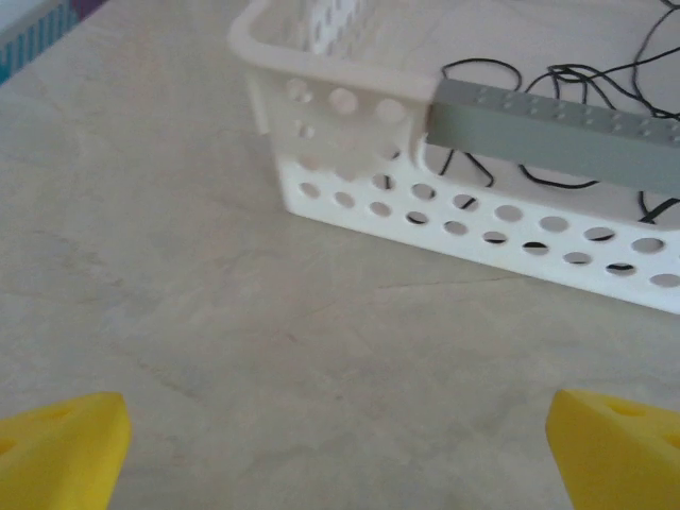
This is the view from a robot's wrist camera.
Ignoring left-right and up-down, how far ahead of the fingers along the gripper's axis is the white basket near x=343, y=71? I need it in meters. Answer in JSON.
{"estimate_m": 0.054}

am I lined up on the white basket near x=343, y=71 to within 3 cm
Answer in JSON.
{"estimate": false}

